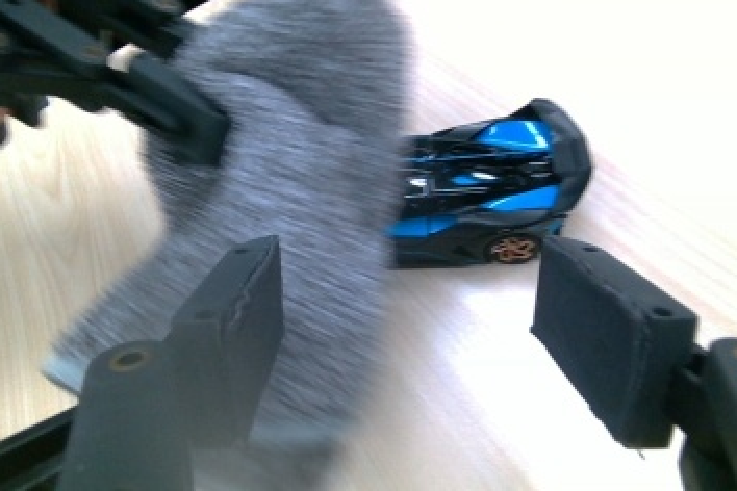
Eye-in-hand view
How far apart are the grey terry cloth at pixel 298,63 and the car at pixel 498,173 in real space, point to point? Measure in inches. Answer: 3.6 in
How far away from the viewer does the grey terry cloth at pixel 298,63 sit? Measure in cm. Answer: 15.1 cm
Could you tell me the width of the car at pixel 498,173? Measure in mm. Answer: 77 mm
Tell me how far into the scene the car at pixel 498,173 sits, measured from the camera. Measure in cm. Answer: 18.7 cm
